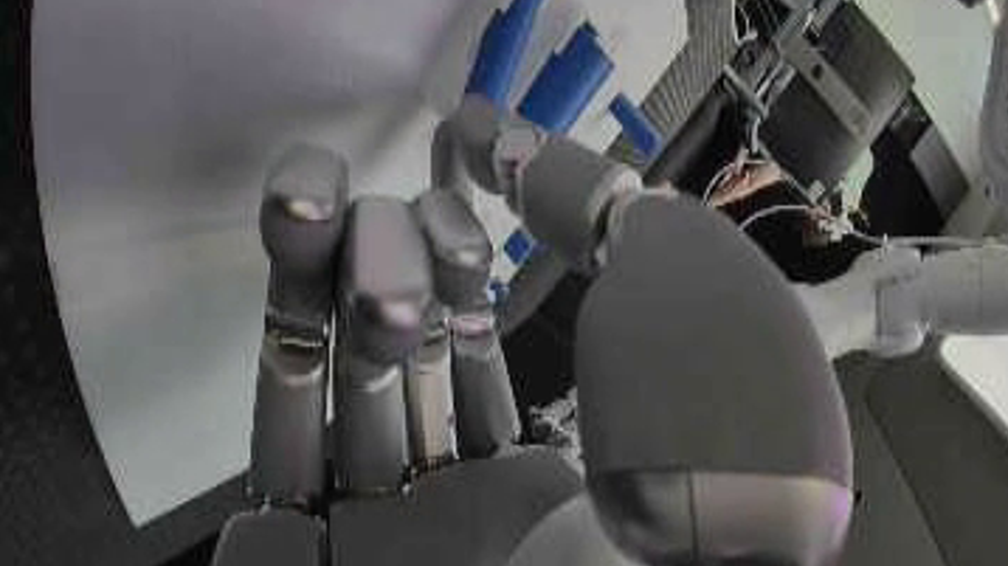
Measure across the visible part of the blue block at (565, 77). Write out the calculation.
True span ≈ 2.1 cm
Opposite edges: (547, 64), (591, 95)
Apparent span = √((591 − 547)² + (95 − 64)²) = 54 px
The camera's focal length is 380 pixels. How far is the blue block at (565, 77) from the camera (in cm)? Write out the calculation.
Distance from the camera = focal length × true span / apparent span = 380 × 2.1 / 54 = 14.8 cm
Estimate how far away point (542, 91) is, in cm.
14.8
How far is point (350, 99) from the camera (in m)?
0.109
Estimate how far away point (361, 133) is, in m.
0.122
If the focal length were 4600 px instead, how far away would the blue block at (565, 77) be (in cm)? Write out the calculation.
Distance from the camera = focal length × true span / apparent span = 4600 × 2.1 / 54 = 178.9 cm
